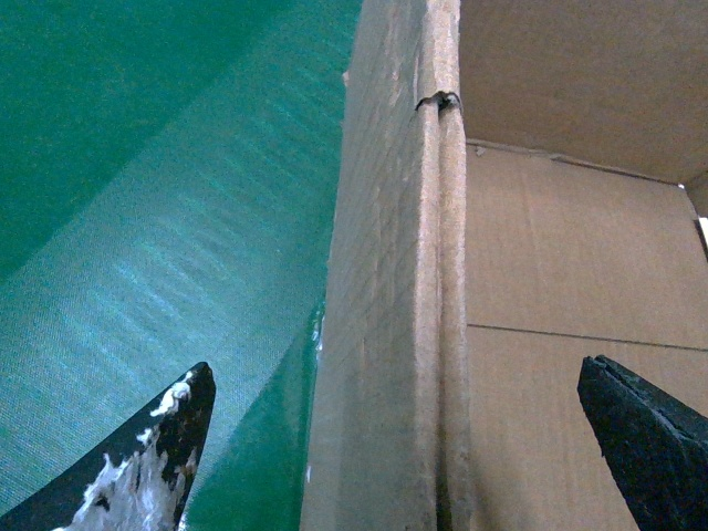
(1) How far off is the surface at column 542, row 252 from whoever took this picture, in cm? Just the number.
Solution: 31.5
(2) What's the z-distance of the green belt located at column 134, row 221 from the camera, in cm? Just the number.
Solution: 27.2
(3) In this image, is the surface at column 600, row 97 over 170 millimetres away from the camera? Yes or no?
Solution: yes
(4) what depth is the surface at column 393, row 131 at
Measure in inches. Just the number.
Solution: 4.5
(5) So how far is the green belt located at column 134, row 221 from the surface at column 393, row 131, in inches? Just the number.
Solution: 8.5
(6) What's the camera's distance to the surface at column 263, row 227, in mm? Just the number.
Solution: 289
